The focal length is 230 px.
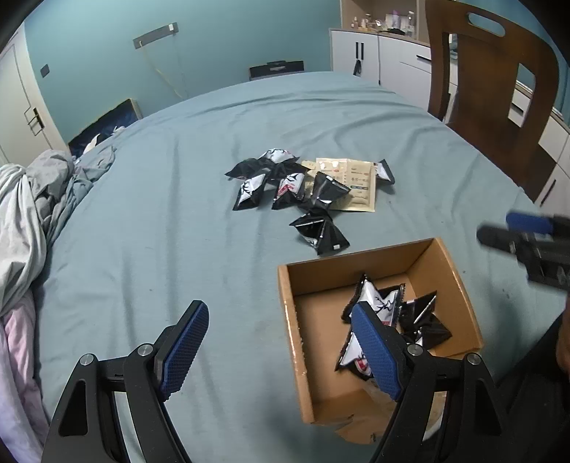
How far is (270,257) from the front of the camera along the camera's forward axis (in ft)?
0.916

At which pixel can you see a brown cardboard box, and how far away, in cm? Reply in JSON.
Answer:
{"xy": [289, 322], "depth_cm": 15.6}

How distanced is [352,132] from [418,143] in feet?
0.531

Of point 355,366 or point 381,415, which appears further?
point 355,366

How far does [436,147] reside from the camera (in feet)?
1.385

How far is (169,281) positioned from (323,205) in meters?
0.227

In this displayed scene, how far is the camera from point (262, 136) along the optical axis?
18.36 inches

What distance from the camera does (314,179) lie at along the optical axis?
320 millimetres

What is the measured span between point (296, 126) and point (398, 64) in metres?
1.149

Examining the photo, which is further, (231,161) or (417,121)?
(417,121)

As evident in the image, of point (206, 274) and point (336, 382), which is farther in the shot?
point (206, 274)

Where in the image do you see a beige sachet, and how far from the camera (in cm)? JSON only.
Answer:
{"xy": [356, 183], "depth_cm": 31.2}

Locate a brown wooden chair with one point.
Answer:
(492, 88)

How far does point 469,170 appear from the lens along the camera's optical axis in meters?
0.369

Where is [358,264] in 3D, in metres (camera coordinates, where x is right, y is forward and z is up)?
(0.072, 0.212, -0.031)

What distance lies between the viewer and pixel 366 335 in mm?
89

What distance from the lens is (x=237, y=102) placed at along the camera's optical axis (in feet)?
2.034

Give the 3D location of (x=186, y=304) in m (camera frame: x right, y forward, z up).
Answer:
(-0.118, 0.243, -0.086)

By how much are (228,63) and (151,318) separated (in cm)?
175.9

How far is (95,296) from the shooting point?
0.248 meters
